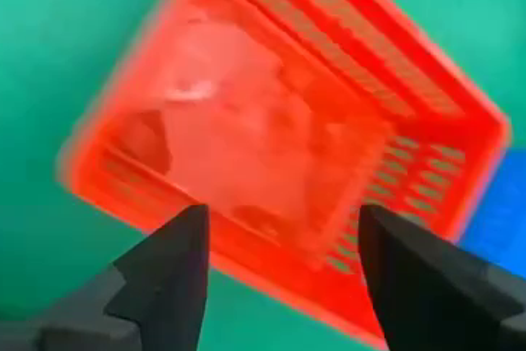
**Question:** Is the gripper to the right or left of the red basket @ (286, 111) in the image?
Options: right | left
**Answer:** left

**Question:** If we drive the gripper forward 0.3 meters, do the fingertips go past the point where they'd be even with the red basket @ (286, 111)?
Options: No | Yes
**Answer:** Yes

